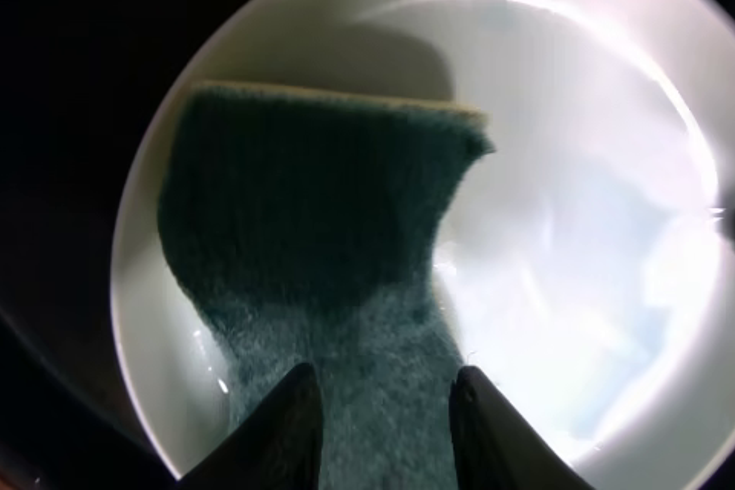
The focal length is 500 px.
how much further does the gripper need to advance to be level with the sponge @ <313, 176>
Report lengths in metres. 0.033 m.
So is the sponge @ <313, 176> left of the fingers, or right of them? left
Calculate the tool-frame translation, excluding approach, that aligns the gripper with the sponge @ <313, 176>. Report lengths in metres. Left: 0.015 m, up: 0.031 m.
